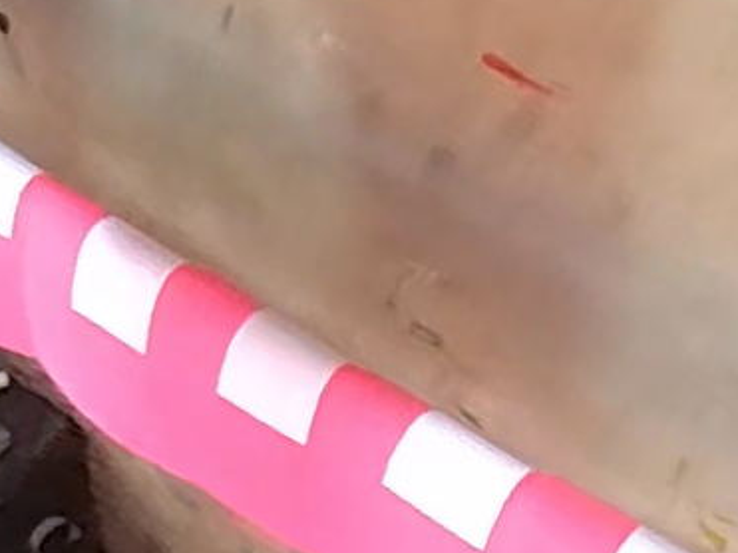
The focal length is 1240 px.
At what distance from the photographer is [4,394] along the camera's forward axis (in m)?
1.272

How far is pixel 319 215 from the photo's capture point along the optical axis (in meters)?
0.804

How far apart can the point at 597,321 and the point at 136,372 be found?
0.269 meters

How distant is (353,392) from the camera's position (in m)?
0.503

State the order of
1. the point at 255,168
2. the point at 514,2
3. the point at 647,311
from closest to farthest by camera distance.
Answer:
the point at 514,2, the point at 647,311, the point at 255,168

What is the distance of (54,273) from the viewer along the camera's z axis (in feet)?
1.945

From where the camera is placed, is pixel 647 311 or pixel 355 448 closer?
pixel 355 448

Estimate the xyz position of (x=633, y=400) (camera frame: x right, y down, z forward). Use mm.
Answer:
(153, 72, 711)

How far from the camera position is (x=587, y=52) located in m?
0.582

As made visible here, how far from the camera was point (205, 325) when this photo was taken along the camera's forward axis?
544mm

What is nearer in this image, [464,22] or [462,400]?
[464,22]

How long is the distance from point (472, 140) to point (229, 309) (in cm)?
19.4

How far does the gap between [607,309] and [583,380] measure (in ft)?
0.201

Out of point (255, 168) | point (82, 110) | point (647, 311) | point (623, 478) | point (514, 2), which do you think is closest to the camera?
point (514, 2)

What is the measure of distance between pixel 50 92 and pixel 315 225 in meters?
0.259

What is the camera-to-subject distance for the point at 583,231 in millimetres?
657

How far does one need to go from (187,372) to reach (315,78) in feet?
0.778

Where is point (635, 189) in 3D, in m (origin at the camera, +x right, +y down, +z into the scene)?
(0.132, -0.043, 0.612)

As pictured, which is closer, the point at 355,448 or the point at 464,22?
the point at 355,448

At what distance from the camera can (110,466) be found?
128.3 centimetres

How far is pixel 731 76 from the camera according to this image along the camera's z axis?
539mm

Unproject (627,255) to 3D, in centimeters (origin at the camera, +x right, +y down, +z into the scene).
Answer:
(13.6, -1.1, 64.7)

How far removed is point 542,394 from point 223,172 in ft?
0.890
